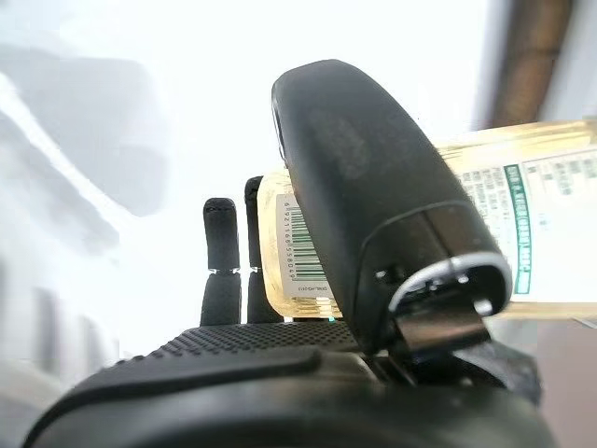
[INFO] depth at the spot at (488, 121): 27.8 cm
